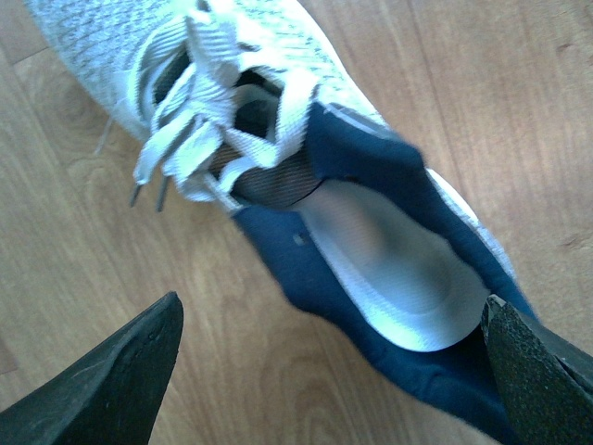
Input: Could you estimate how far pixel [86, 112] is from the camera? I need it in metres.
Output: 0.211
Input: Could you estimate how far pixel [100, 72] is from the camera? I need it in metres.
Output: 0.143
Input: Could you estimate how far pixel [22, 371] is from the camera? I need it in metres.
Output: 0.262
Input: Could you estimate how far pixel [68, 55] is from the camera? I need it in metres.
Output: 0.151
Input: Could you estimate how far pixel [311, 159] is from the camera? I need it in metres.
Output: 0.108
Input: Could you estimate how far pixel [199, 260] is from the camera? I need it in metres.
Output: 0.229
